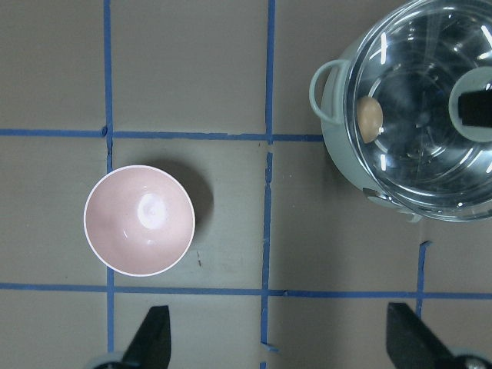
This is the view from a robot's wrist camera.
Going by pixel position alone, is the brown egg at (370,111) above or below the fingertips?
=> In the 2D image, the brown egg at (370,111) is above the fingertips.
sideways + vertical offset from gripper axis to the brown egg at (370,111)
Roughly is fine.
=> Move 139 millimetres to the right and 117 millimetres up to align with the brown egg at (370,111).
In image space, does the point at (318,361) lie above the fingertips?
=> No.
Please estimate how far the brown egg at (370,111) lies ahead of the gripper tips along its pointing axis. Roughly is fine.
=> Approx. 306 millimetres.
